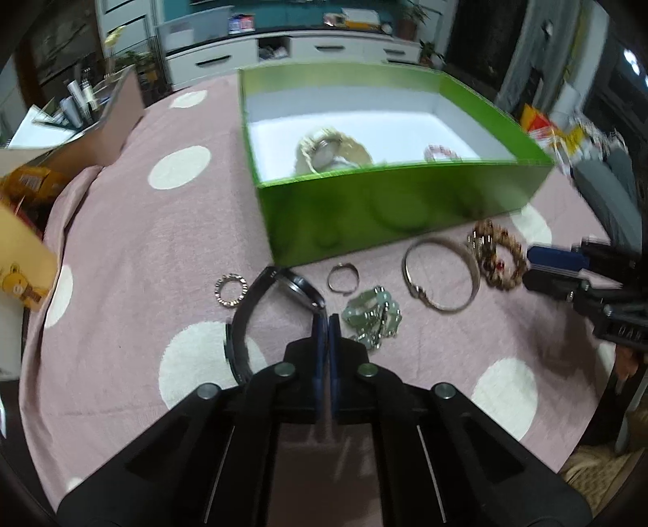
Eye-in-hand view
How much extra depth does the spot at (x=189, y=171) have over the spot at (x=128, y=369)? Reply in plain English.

Depth difference is 9.6 cm.

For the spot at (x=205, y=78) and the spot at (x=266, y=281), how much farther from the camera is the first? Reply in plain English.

Just about 104.8 cm.

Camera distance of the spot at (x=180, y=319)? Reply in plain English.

About 13.6 cm from the camera.

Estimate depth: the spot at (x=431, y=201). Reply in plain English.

14.4 cm or so.

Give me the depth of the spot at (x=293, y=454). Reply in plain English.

About 10.1 cm.

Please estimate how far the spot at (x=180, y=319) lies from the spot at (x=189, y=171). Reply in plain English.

Close to 14.9 cm.

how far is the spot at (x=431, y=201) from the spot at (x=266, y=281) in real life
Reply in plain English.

11.2 cm

